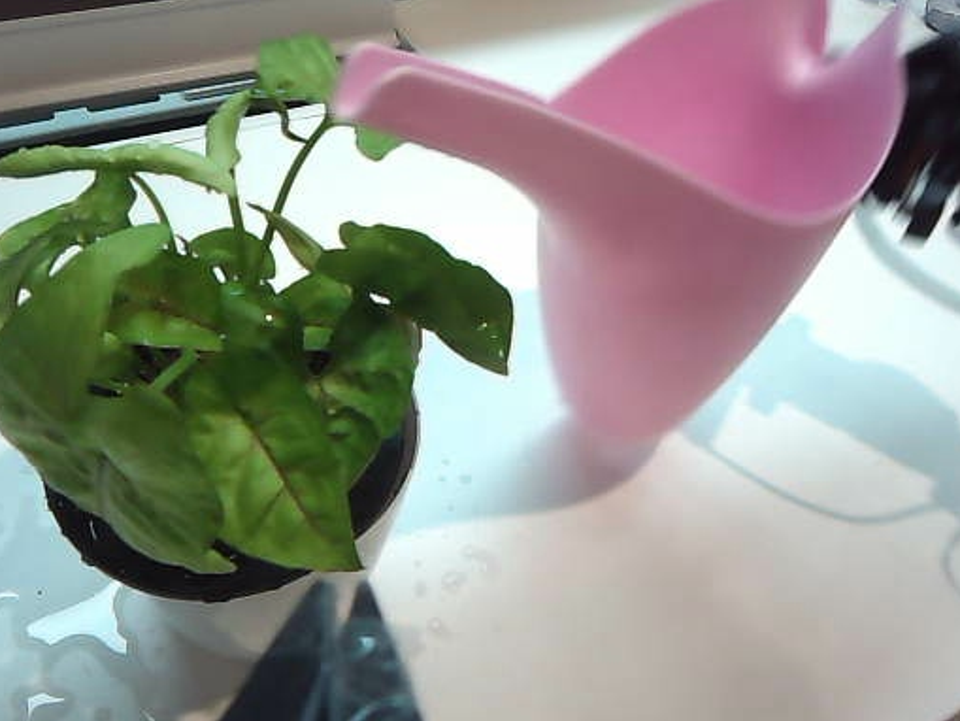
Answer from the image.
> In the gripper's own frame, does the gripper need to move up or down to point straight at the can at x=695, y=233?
Down.
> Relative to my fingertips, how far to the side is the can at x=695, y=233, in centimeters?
10.7 cm right.
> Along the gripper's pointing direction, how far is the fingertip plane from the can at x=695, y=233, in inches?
About 8.8 in.
